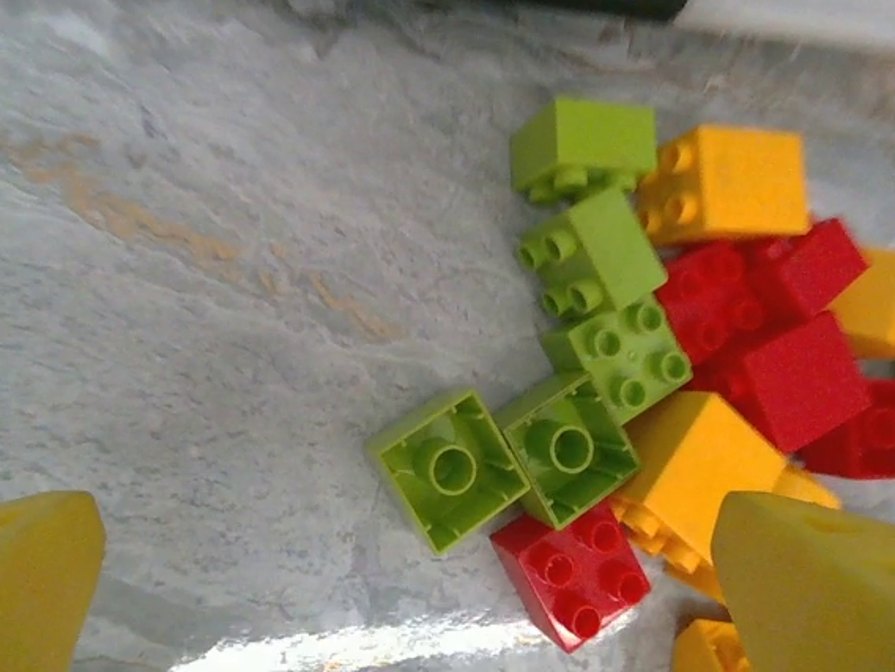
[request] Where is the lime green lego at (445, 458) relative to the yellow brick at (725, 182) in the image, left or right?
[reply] Left.
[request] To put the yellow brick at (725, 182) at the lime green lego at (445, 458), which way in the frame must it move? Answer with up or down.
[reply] Down.
